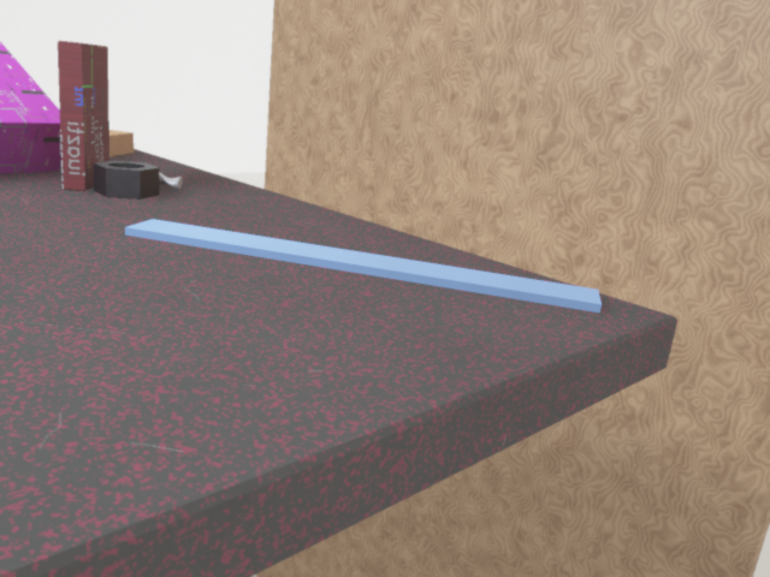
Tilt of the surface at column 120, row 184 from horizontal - 90 degrees
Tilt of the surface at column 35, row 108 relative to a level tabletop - 28 degrees
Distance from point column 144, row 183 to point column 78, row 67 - 9 centimeters
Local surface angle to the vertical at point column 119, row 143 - 0 degrees
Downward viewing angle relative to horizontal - 17 degrees
